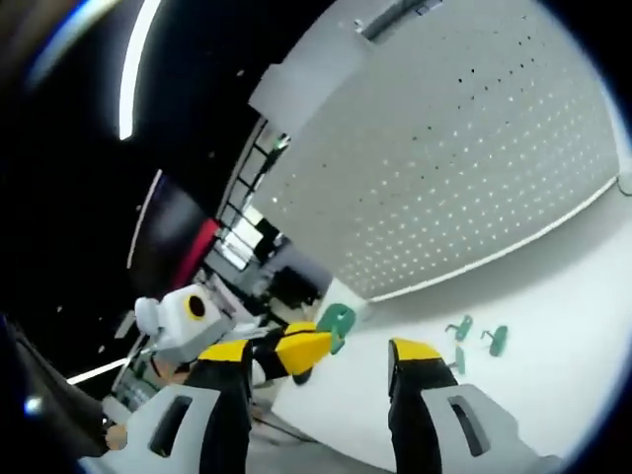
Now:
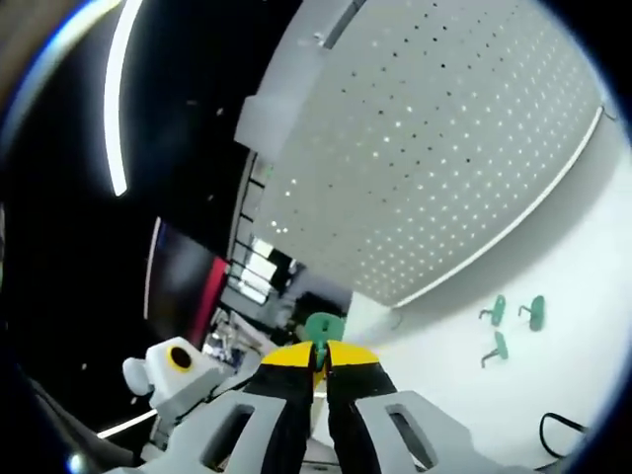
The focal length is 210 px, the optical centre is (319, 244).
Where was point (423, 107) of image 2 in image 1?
[442, 129]
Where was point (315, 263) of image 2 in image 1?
[305, 243]
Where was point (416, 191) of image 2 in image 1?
[414, 201]
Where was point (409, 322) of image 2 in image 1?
[380, 318]
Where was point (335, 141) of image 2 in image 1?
[351, 138]
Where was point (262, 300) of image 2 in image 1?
[241, 266]
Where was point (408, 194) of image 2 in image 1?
[406, 202]
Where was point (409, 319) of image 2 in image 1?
[380, 316]
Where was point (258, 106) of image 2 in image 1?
[281, 76]
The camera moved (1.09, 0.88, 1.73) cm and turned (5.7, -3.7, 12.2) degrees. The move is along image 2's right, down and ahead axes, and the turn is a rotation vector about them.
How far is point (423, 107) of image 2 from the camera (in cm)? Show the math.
Match in image 1: (442, 129)
Lens distortion: too large to triangulate
Depth by eye ≈ 18.6 cm
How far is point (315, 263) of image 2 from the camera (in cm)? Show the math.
Match in image 1: (305, 243)
Lens distortion: small
Corrected for the turn = (305, 243) rotated by (-5.7, 3.7, -12.2) degrees = (321, 265)
Shift in x = 321 - 315 = 6 px, too small to triangulate
Depth by eye ≈ 42.5 cm
